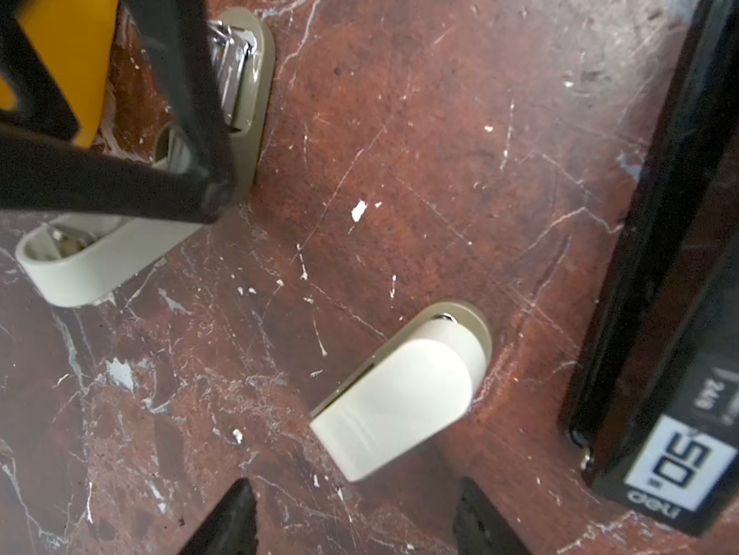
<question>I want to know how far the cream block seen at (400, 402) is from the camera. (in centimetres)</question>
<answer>Around 10.1 centimetres.</answer>
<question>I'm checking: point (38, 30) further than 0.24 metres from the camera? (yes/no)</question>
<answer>no</answer>
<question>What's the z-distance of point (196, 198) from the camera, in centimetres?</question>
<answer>I'd say 9.2 centimetres.</answer>
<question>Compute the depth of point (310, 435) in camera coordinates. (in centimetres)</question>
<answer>Somewhere near 15.9 centimetres.</answer>
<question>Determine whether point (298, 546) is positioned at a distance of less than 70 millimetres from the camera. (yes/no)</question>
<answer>no</answer>
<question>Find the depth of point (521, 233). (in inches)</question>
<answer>Roughly 4.8 inches from the viewpoint.</answer>
